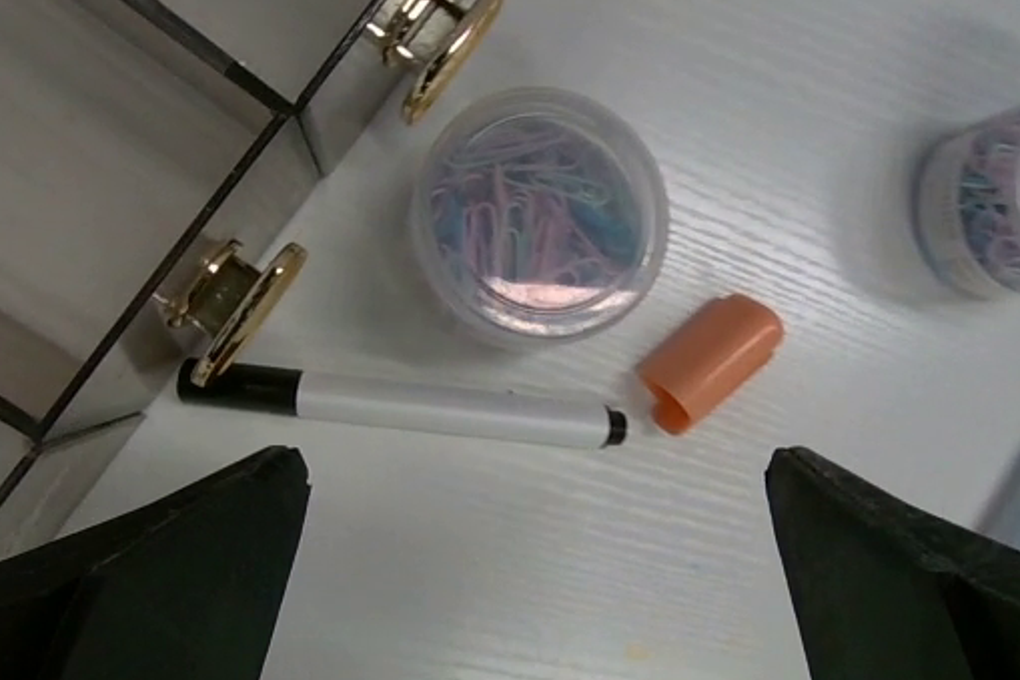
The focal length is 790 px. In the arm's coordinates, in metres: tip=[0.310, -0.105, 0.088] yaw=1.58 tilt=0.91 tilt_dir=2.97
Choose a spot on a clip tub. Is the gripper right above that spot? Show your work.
Clip tub: at (540, 215)
Going straight down, the gripper lands at: (487, 434)
Gap right in the image: about 0.008 m
Gap up in the image: about 0.054 m
Image right, in the arm's axes = (cos(yaw), sin(yaw)) = (cos(1.58), sin(1.58)) = (-0.009, 1.000)
Image up, in the arm's axes = (-sin(yaw), cos(yaw)) = (-1.000, -0.009)
Move = gap right * image right + gap up * image up = 0.008 * (-0.009, 1.000) + 0.054 * (-1.000, -0.009) = (-0.054, 0.008) m
Goal = tip + move = (0.310, -0.105) + (-0.054, 0.008) = (0.256, -0.097) m
Distance to move = sqrt((-0.054)^2 + 0.008^2) = 0.055 m
Lined up (within 0.02 m)? 0.055 >= 0.02, so no
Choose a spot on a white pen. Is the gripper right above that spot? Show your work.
White pen: at (399, 402)
Going straight down, the gripper lands at: (487, 434)
Gap right in the image: about -0.024 m
Gap up in the image: about 0.009 m
Image right, in the arm's axes = (cos(yaw), sin(yaw)) = (cos(1.58), sin(1.58)) = (-0.009, 1.000)
Image up, in the arm's axes = (-sin(yaw), cos(yaw)) = (-1.000, -0.009)
Move = gap right * image right + gap up * image up = -0.024 * (-0.009, 1.000) + 0.009 * (-1.000, -0.009) = (-0.009, -0.024) m
Goal = tip + move = (0.310, -0.105) + (-0.009, -0.024) = (0.301, -0.129) m
Distance to move = sqrt((-0.009)^2 + (-0.024)^2) = 0.026 m
Lined up (within 0.02 m)? 0.026 >= 0.02, so no
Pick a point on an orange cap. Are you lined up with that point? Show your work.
Orange cap: at (712, 362)
Going straight down, the gripper lands at: (487, 434)
Gap right in the image: about 0.062 m
Gap up in the image: about 0.019 m
Image right, in the arm's axes = (cos(yaw), sin(yaw)) = (cos(1.58), sin(1.58)) = (-0.009, 1.000)
Image up, in the arm's axes = (-sin(yaw), cos(yaw)) = (-1.000, -0.009)
Move = gap right * image right + gap up * image up = 0.062 * (-0.009, 1.000) + 0.019 * (-1.000, -0.009) = (-0.020, 0.062) m
Goal = tip + move = (0.310, -0.105) + (-0.020, 0.062) = (0.290, -0.043) m
Distance to move = sqrt((-0.020)^2 + 0.062^2) = 0.065 m
Lined up (within 0.02 m)? 0.065 >= 0.02, so no
